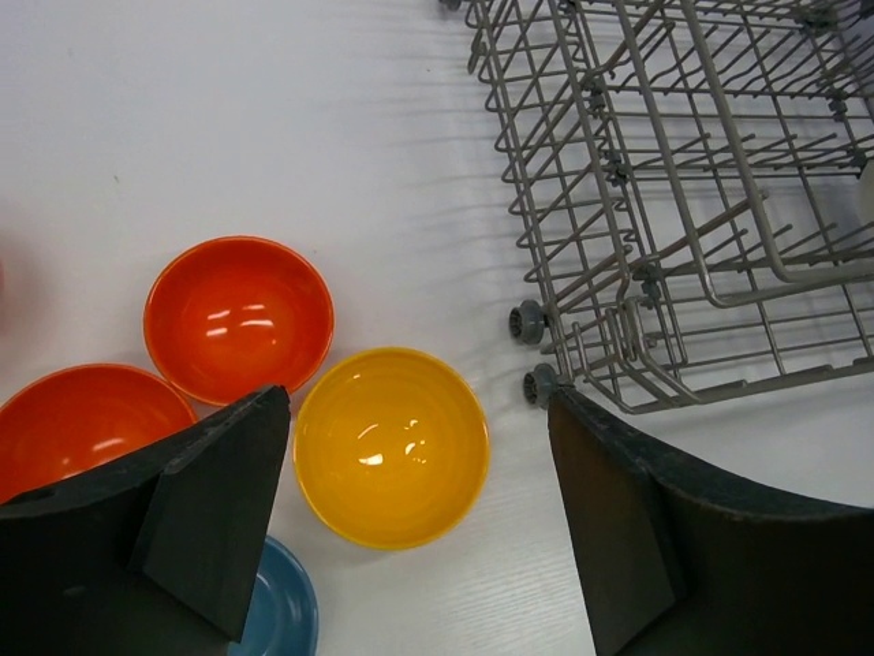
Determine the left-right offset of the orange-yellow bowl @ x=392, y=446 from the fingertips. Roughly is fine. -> left 3 cm
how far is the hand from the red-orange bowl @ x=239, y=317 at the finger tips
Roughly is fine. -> 24 cm
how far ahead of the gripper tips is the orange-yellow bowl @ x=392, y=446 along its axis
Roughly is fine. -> 9 cm
